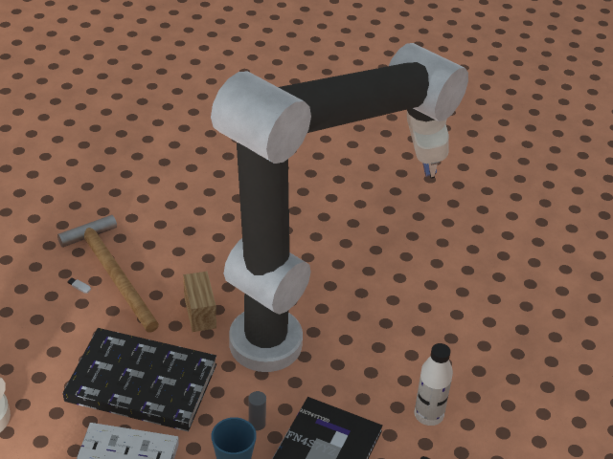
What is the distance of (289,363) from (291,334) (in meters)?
0.051

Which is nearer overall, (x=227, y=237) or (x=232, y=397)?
(x=232, y=397)

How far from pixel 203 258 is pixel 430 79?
57.3 cm

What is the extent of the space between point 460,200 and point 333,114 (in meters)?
0.667

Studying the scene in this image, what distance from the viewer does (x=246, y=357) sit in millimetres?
1892

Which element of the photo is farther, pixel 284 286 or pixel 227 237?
pixel 227 237

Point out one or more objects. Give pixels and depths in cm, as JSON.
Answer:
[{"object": "block", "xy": [199, 301], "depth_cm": 194.2}, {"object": "book", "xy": [141, 379], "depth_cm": 185.9}]

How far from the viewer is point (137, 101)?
8.018 ft

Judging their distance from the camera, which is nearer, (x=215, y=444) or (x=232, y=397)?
(x=215, y=444)

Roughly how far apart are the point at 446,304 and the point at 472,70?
748 millimetres

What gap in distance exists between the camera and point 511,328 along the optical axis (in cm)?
200.6

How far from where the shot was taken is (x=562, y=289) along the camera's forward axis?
208.2cm

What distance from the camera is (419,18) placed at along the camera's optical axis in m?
2.729

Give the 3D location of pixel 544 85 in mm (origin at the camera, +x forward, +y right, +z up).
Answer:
(2548, 540, 327)

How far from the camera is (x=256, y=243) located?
173.0 centimetres

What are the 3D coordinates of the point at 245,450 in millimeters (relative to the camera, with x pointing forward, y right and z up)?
(1700, -92, -336)

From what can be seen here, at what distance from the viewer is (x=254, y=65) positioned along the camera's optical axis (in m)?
2.560

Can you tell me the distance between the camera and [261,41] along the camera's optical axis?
2631 millimetres
